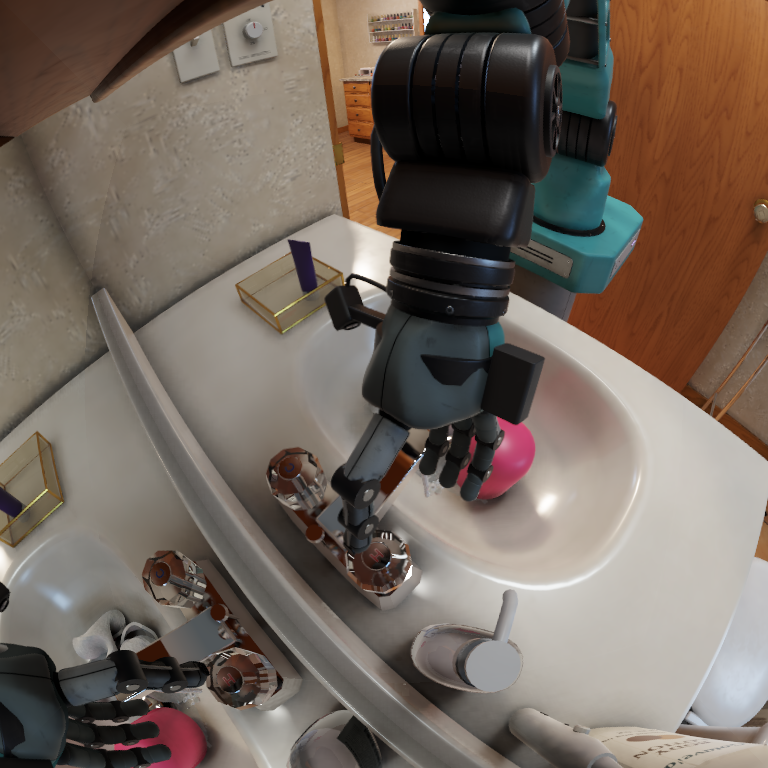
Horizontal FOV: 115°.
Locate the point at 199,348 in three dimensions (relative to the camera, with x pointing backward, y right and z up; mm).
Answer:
(-521, -275, 53)

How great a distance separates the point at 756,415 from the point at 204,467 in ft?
6.242

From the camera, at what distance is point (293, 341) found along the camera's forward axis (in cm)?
51.2

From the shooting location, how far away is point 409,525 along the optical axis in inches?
13.60

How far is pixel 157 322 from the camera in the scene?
0.574 metres

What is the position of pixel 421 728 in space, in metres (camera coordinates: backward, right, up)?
(-0.156, 0.022, -0.199)

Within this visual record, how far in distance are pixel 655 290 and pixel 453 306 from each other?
131.2cm

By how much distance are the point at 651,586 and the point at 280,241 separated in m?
0.791

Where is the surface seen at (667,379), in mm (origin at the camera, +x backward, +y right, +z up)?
(-1168, 1075, 17)

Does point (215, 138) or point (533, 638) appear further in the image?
point (215, 138)

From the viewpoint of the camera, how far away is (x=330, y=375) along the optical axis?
54.8cm

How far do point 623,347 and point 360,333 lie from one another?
4.023ft

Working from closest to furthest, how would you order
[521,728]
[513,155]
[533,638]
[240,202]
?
[513,155] → [521,728] → [533,638] → [240,202]

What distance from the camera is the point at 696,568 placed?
27.1 cm

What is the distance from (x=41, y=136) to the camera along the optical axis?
28.7 centimetres

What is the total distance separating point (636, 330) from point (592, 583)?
1252 mm

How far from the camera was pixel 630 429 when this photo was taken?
39.3cm

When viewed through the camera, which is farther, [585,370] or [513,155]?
[585,370]

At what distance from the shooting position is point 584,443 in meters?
0.461

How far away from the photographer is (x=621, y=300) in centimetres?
120.7

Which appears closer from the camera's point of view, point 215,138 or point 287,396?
point 287,396

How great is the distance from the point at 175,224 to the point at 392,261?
555mm

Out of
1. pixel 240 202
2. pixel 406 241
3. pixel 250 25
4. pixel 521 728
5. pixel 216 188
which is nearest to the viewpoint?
pixel 406 241
